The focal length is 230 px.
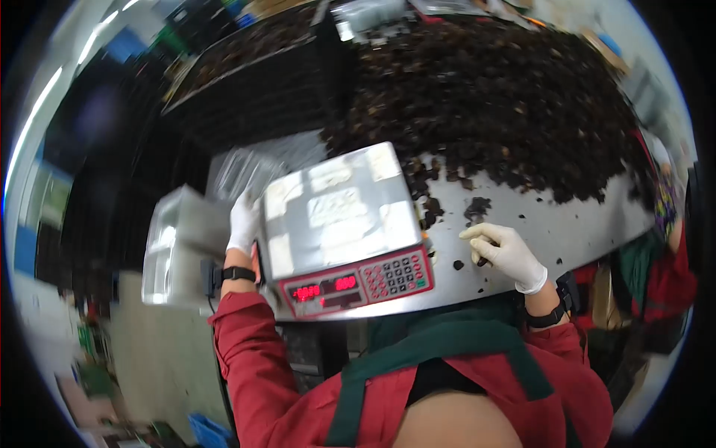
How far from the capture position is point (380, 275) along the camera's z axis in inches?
16.54

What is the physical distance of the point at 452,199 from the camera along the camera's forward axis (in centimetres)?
49.3

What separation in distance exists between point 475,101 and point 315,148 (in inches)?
17.60

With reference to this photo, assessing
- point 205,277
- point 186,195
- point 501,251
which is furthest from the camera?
point 186,195

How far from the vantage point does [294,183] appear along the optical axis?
476 mm

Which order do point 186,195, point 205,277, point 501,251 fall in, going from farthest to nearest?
1. point 186,195
2. point 205,277
3. point 501,251

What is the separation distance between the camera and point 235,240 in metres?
0.41

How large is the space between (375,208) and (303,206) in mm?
146

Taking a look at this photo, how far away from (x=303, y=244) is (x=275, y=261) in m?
0.07

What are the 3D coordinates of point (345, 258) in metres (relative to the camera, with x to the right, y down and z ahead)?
(-0.015, 0.067, 0.395)

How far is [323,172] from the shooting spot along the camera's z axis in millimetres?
465

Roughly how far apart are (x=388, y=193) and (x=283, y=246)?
225mm

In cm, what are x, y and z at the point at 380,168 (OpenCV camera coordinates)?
(4.9, -9.7, 43.3)

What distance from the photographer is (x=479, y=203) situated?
0.47m

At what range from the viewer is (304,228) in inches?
17.08

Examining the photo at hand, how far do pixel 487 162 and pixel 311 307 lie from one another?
52.4 centimetres

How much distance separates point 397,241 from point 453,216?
0.18 m

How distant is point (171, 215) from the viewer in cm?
38.7

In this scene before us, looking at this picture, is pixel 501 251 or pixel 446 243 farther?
pixel 446 243

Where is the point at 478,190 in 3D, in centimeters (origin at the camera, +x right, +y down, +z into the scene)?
(29.4, -6.9, 48.2)

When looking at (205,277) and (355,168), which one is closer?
(205,277)

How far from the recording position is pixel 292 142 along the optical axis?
0.65m
